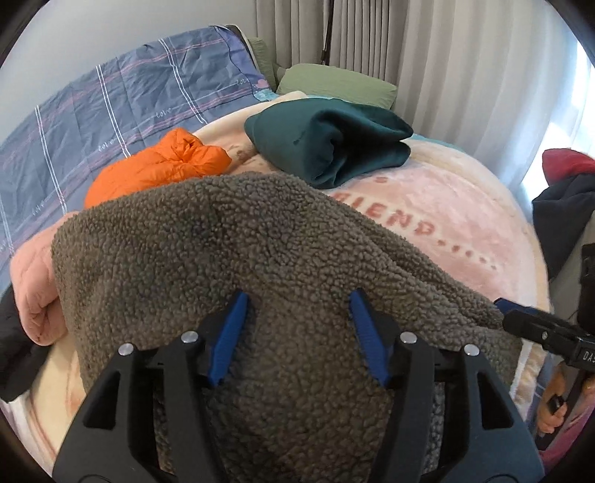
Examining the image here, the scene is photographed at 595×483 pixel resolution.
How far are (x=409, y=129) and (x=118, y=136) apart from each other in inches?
34.35

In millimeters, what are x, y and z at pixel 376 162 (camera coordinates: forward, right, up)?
(359, 134, 124)

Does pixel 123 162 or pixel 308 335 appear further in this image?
pixel 123 162

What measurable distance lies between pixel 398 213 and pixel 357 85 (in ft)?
2.319

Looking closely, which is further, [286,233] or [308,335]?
[286,233]

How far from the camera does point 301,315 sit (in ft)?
0.357

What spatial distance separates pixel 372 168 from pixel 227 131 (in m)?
0.360

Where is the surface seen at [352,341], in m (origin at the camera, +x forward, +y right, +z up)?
(0.099, 0.026, -0.050)

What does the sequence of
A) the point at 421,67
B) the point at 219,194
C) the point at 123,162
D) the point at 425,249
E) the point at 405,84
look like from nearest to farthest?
1. the point at 219,194
2. the point at 425,249
3. the point at 123,162
4. the point at 421,67
5. the point at 405,84

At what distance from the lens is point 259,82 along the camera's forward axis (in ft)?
2.726

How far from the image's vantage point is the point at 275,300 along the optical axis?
0.375 ft

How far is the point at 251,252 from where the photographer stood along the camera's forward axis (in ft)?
0.406

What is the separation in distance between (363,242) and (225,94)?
3.022 ft

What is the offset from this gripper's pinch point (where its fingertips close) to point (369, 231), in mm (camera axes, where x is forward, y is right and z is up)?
(9, 46, 38)

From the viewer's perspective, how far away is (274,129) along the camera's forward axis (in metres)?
0.352

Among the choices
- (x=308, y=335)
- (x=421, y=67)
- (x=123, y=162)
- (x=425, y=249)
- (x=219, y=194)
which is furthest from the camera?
(x=421, y=67)

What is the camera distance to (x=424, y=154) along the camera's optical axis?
0.413 metres

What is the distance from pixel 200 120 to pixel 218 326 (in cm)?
86.2

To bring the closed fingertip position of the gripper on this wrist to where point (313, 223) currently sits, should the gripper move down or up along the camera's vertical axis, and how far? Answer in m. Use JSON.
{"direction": "up", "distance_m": 0.042}

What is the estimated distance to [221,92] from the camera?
0.759 m

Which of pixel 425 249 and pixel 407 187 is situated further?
pixel 407 187

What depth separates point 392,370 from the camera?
0.209 ft

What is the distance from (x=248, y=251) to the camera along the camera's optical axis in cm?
12.3

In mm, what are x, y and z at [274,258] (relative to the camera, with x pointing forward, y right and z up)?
(124, -12, -12)

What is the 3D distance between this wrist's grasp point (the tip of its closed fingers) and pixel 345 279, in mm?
32

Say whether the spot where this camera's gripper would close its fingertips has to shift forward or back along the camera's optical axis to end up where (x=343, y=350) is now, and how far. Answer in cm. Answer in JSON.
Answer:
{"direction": "back", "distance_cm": 3.4}

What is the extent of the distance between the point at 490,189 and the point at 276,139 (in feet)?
1.353
